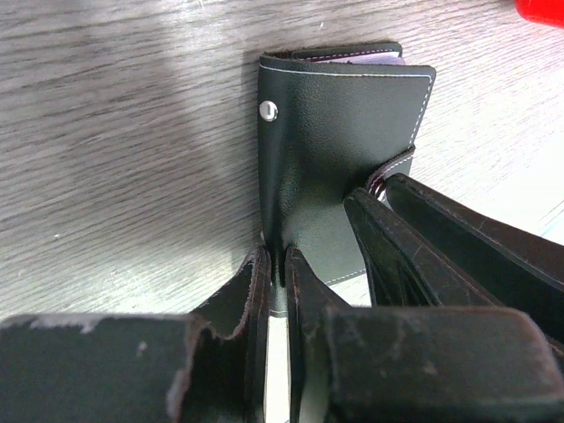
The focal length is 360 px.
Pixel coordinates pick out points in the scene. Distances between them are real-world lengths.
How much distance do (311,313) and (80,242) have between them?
7.4 centimetres

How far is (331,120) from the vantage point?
0.126m

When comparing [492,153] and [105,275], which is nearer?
[105,275]

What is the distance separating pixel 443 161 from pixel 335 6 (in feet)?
0.453

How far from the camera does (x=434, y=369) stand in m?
0.031

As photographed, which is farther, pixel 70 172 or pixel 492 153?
pixel 492 153

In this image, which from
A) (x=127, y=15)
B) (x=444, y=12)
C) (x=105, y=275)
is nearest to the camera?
(x=127, y=15)

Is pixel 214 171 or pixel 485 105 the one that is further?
pixel 485 105

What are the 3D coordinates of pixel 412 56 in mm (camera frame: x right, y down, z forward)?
(59, -70, 160)

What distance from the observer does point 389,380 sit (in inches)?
1.19

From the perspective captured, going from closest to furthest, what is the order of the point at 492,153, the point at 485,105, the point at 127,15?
the point at 127,15, the point at 485,105, the point at 492,153

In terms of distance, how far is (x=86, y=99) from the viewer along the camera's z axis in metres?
0.091

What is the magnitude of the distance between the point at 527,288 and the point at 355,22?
0.351 feet

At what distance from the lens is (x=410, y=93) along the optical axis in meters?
0.142

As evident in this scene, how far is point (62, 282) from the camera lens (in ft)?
0.361

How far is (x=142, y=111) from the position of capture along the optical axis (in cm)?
10.1

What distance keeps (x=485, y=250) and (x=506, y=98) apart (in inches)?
6.95

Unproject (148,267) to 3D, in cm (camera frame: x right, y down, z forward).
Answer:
(-4.8, 2.0, 12.7)

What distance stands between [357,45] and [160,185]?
0.297ft

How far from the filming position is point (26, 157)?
0.292ft

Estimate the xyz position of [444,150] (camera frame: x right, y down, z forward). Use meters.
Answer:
(0.101, -0.038, 0.220)

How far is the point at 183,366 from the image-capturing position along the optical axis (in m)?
0.031

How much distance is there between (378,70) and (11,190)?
11.9 centimetres
